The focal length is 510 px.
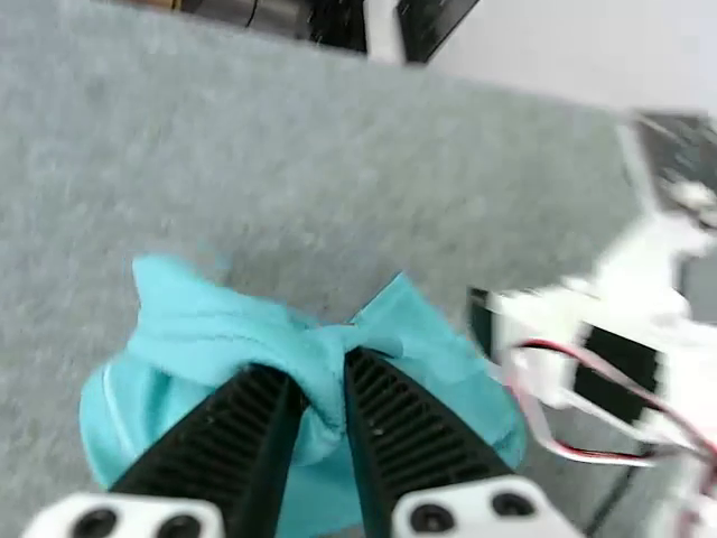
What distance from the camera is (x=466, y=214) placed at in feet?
1.313

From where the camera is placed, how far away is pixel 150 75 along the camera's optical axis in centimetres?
34.9

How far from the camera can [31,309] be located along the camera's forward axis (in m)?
0.283

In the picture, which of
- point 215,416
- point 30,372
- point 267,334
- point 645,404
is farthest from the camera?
point 30,372

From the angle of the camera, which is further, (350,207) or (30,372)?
(350,207)

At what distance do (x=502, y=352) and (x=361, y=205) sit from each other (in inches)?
7.05

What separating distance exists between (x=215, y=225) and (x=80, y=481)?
0.162m

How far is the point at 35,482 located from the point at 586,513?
0.345 meters

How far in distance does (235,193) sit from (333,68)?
13.6 cm

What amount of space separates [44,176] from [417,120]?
26.8 cm

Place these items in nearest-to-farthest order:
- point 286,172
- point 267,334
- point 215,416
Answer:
point 215,416 < point 267,334 < point 286,172

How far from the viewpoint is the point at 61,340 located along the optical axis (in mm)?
283

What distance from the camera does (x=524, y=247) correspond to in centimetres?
40.9

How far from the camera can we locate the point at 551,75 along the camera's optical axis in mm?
728

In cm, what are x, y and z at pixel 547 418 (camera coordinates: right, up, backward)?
(14.6, -11.1, -36.9)

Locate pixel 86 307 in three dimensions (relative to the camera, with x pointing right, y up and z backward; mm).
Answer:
(-147, -25, -292)

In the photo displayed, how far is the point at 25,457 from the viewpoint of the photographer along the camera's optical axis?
0.859 feet

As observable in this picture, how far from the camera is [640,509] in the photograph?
1.217 feet

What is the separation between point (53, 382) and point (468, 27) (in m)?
0.839

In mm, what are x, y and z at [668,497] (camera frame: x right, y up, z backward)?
(243, -175, -383)

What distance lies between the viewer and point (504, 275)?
1.295ft

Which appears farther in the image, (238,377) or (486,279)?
(486,279)
